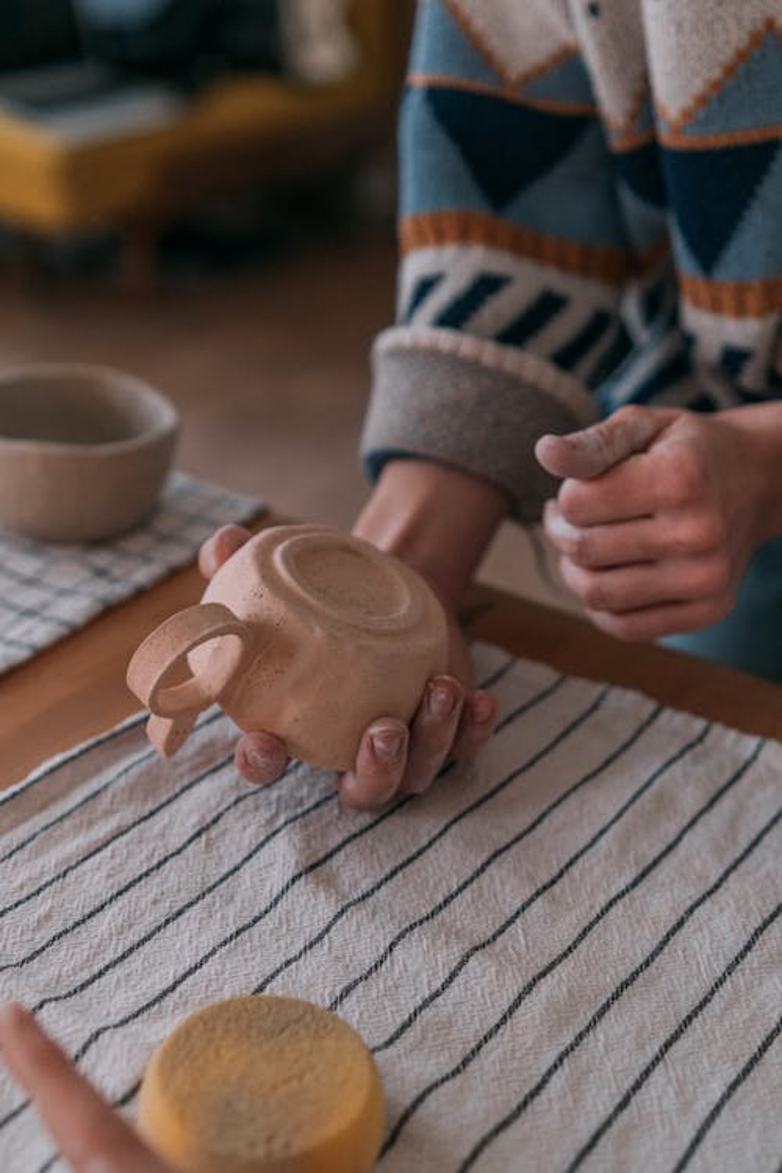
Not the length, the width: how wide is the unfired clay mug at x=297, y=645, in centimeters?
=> 9.2 cm, roughly.
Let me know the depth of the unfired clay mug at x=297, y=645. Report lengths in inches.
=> The depth is 29.8 in.
